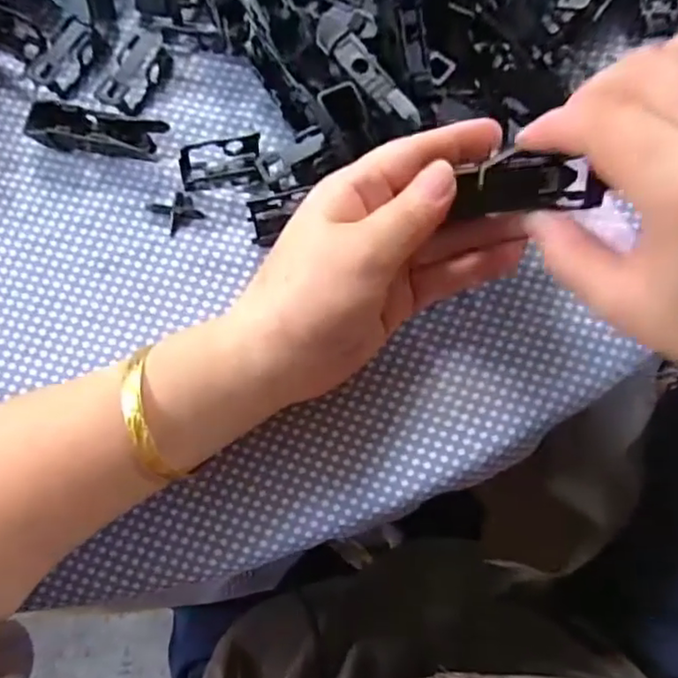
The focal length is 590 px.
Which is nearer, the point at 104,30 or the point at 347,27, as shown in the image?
the point at 347,27

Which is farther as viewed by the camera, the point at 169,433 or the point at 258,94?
the point at 258,94

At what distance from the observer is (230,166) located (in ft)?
0.96

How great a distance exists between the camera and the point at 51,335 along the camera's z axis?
10.86 inches

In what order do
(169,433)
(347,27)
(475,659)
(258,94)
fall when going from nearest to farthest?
(169,433)
(347,27)
(258,94)
(475,659)

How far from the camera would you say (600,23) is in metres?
0.30

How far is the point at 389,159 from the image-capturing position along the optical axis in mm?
242

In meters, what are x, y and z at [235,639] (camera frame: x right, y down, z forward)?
(-0.083, 0.241, 0.445)

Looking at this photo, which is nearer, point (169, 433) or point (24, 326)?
point (169, 433)

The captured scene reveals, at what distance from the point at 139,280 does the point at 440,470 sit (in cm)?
16.4

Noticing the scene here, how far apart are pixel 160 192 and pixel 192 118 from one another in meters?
0.04

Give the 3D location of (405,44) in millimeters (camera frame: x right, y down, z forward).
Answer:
(27, -122, 271)

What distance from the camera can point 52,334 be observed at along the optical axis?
10.87 inches

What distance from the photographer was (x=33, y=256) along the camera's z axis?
287mm

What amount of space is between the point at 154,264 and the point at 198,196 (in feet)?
0.12

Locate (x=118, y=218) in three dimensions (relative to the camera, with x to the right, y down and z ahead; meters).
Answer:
(-0.106, -0.056, 0.290)

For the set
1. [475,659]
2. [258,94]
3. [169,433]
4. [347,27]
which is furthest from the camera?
[475,659]

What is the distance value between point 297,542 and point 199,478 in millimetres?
51

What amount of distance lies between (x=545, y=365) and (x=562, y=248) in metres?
0.06

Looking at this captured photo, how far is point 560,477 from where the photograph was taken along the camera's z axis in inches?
24.13

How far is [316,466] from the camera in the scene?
256 millimetres

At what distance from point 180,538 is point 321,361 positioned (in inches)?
4.10

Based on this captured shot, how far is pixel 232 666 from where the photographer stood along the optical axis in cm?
43.0
